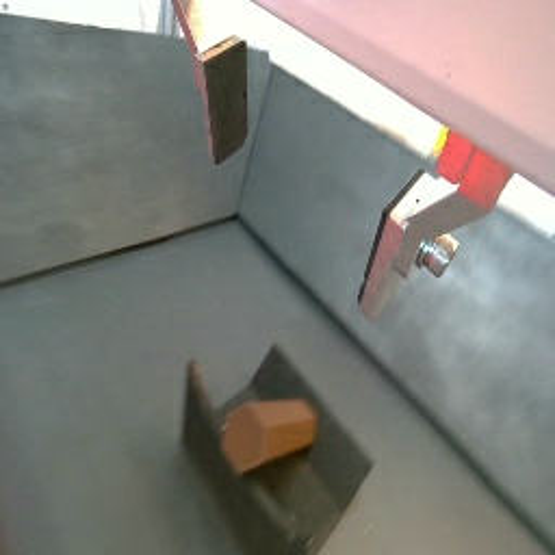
> Check: the spot at pixel (102, 508) nearer than 10 cm to camera? Return JSON.
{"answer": false}
> Please tell me the depth of the spot at pixel (356, 352) as seen from the camera. (in cm) Return JSON.
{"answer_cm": 41.1}
> Give the depth of the spot at pixel (120, 128) relative to the camera. (in cm) Return JSON.
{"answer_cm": 42.0}
> Which of the spot at pixel (512, 456) and the spot at pixel (189, 142) is at the front, depth-wise? Return JSON.
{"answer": "spot at pixel (512, 456)"}
> what depth is the spot at pixel (285, 109) at
(in cm) Return JSON.
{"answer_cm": 55.4}
> So how far away from us is the spot at pixel (302, 530) in this picture? (in cm) Return JSON.
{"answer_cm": 25.8}
